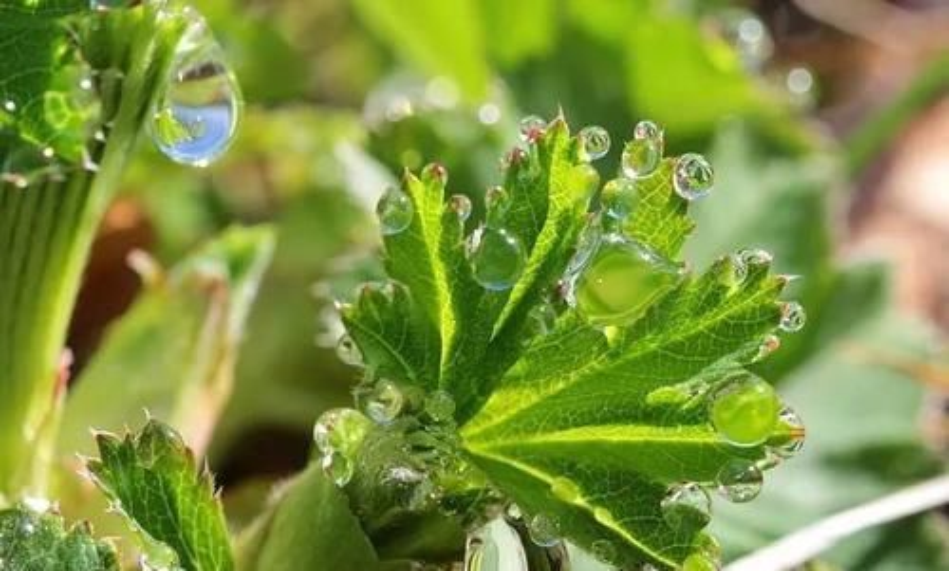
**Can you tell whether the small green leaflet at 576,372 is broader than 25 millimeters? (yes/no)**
no

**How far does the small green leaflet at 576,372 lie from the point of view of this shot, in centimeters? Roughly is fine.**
8 centimeters

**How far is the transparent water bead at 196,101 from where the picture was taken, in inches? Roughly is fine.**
3 inches

